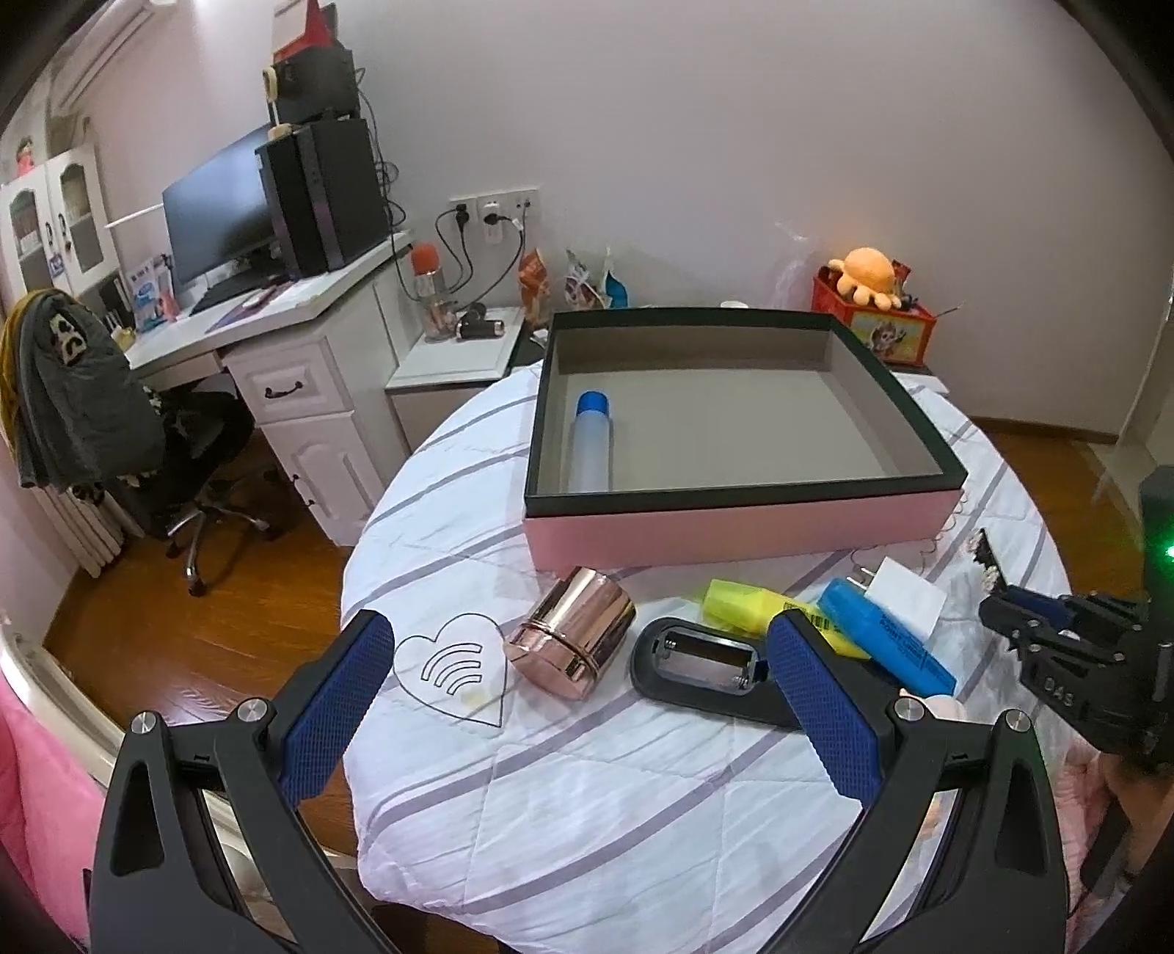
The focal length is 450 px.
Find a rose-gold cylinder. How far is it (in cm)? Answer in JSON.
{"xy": [577, 643], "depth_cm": 18.9}
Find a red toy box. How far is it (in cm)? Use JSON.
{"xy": [874, 322], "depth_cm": 92.5}
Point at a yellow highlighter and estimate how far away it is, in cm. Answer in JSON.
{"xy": [756, 605], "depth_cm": 21.7}
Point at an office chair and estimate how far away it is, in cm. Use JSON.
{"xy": [205, 431], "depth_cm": 99.9}
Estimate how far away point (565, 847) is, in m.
0.148
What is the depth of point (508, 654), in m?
0.203
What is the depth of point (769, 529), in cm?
23.5
